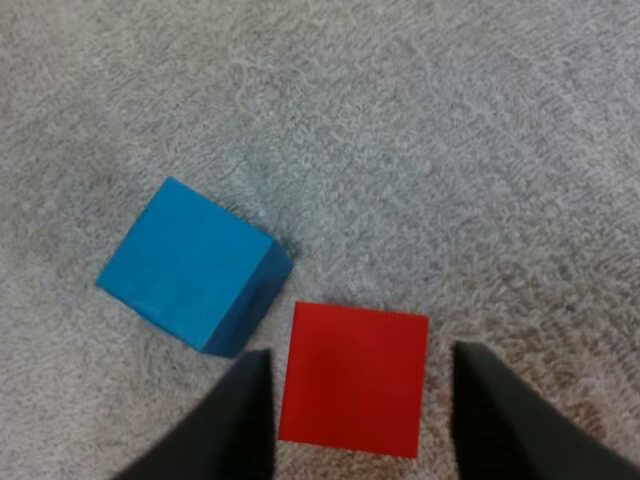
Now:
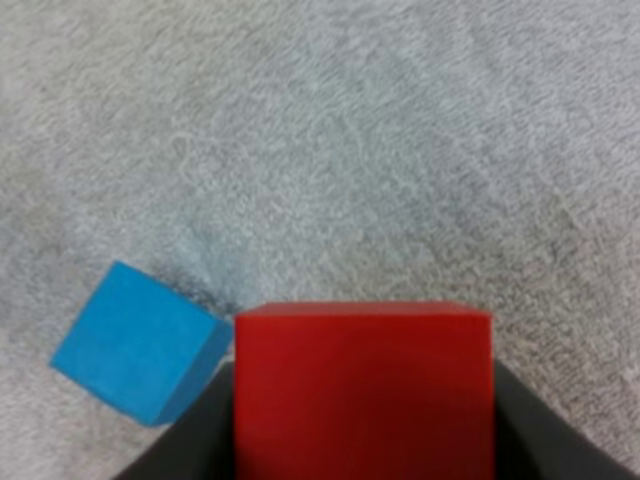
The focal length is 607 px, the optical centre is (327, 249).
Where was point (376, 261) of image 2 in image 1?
[445, 194]
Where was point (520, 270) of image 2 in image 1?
[609, 202]
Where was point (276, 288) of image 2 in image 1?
[336, 222]
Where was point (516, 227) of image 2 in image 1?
[604, 156]
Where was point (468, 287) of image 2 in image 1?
[549, 221]
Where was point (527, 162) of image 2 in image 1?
[615, 86]
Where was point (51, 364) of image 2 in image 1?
[97, 284]
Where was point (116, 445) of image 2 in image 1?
[164, 385]
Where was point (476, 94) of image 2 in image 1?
[557, 15]
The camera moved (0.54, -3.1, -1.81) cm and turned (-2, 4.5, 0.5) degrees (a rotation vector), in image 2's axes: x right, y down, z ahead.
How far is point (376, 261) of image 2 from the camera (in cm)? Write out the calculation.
In image 1: (445, 194)
Lens distortion: small
Without the rotation = (445, 194) rotated by (2, -4.5, -0.5) degrees = (396, 173)
Shift in y = 173 - 261 = -88 px
Pixels from centre = 173 - 249 = -76 px
Depth = (focal length · move down - pixels from centre · move ahead) / shift = (607 · (-3.1) - (-76) · (-1.81)) / (-88) = (-1881.7 - 137.56) / (-88) = -2019.26 / (-88) = 22.9 cm
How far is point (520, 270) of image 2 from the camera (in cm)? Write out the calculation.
In image 1: (609, 202)
Lens distortion: small
Without the rotation = (609, 202) rotated by (2, -4.5, -0.5) degrees = (553, 180)
Shift in y = 180 - 270 = -90 px
Pixels from centre = 180 - 249 = -69 px
Depth = (focal length · move down - pixels from centre · move ahead) / shift = (607 · (-3.1) - (-69) · (-1.81)) / (-90) = (-1881.7 - 124.89) / (-90) = -2006.59 / (-90) = 22.3 cm
